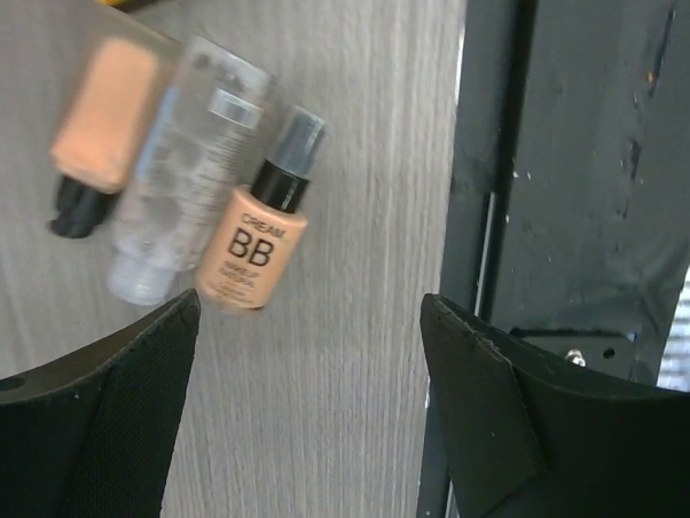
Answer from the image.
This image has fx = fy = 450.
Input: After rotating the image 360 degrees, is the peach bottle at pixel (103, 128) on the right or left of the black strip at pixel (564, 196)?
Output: left
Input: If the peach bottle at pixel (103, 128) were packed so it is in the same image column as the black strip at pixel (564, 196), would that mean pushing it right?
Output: yes
